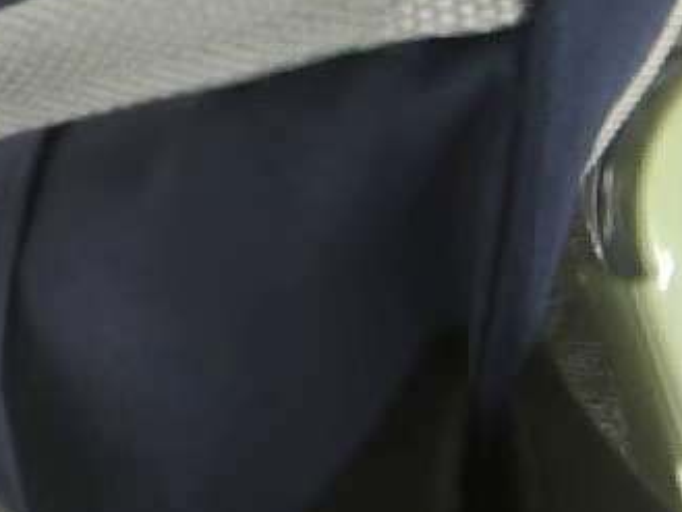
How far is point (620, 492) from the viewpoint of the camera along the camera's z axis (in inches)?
3.31

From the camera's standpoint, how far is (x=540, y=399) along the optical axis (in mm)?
100

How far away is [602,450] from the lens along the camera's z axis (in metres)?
0.091

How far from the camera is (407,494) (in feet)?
0.277

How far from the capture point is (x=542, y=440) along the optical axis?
0.093 metres

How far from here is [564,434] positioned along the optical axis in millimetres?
93
